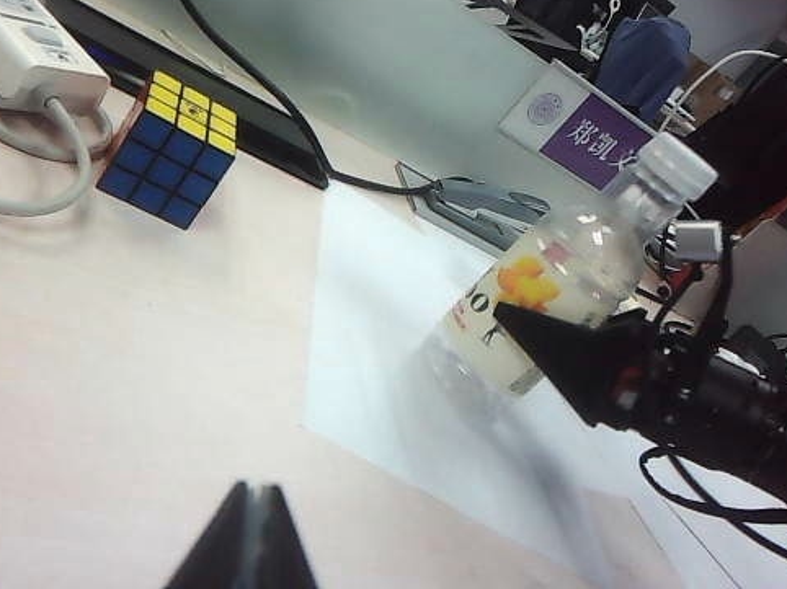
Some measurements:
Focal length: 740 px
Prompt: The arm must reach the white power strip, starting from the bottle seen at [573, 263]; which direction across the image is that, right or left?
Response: left

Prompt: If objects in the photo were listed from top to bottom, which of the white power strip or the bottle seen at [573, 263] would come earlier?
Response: the white power strip

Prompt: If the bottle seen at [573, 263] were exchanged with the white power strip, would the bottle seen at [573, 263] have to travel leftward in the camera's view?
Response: yes

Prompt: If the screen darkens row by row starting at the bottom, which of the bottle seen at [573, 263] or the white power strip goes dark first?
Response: the bottle

